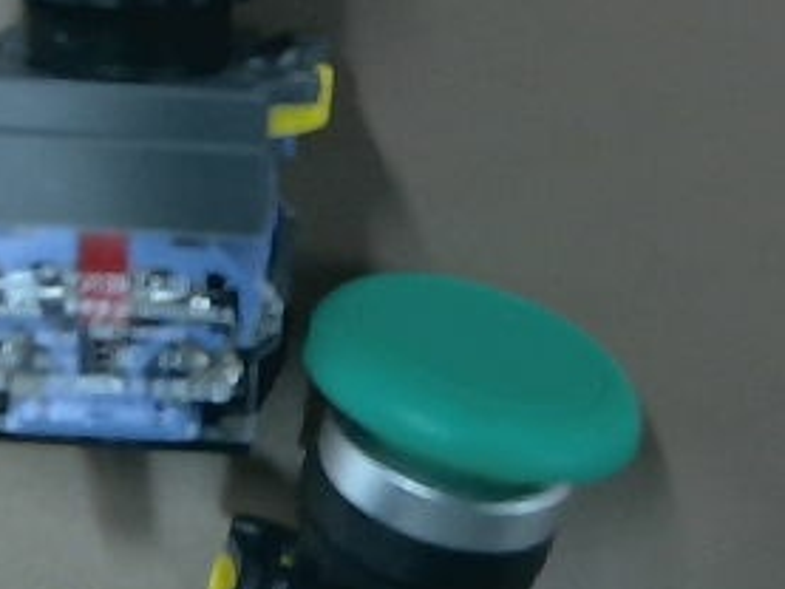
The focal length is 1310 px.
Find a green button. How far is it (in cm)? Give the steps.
Pixel: (463, 375)
Edge pixels: (309, 330), (639, 432)
Apparent size = √((639 - 309)² + (432 - 330)²) = 345 px
Real size ≈ 3.8 cm
Distance from the camera = focal length · real size / apparent size = 1310 · 3.8 / 345 = 14.4 cm
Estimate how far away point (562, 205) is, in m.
0.164
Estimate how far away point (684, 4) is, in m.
0.158
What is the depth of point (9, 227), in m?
0.132
